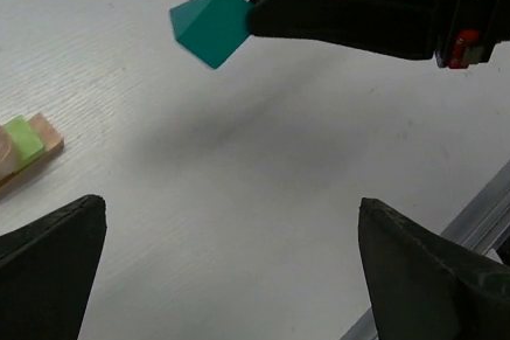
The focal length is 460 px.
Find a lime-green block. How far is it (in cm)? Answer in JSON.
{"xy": [29, 146], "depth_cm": 28.6}
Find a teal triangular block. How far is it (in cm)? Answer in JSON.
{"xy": [182, 14], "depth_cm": 21.4}
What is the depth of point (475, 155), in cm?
48.2
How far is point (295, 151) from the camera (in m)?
0.407
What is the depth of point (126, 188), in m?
0.351
